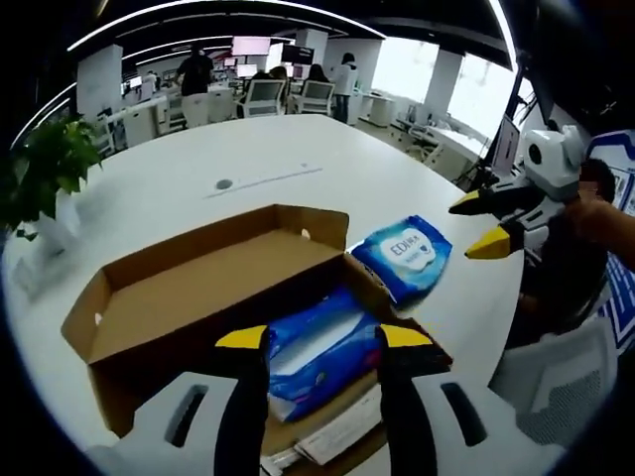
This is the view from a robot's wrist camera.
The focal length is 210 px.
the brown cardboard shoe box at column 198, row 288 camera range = 17.7 cm
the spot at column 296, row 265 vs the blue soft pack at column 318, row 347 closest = the blue soft pack at column 318, row 347
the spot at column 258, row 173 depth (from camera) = 46.1 cm
